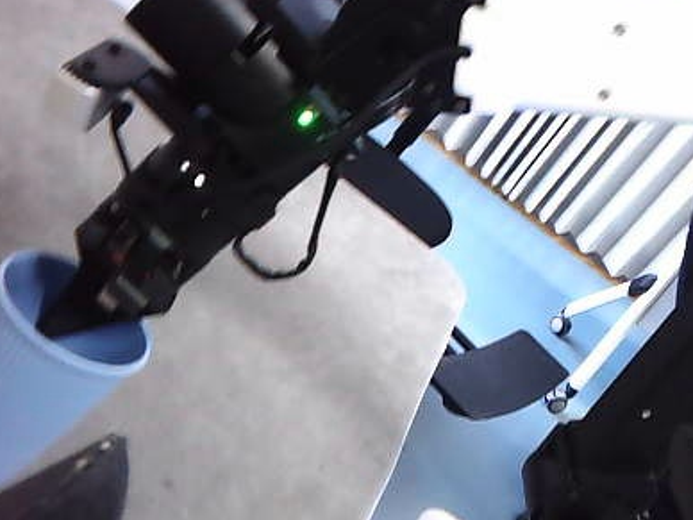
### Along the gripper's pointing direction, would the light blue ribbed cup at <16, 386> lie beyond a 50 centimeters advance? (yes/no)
no

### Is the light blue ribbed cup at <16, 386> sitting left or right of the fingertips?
left

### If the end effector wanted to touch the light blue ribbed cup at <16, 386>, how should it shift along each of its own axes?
left by 18.0 centimeters, down by 10.3 centimeters, forward by 22.8 centimeters

